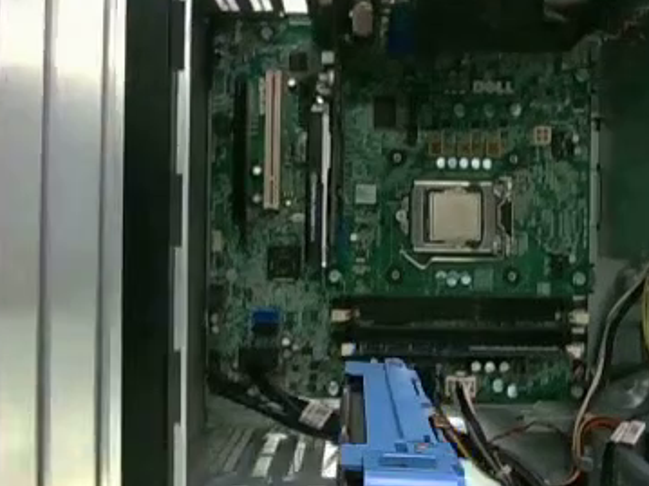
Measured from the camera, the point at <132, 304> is 30.8 centimetres away.
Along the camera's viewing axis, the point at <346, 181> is 46.4 centimetres out.
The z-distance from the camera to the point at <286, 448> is 40.7 centimetres.
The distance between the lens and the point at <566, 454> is 46.1 centimetres.
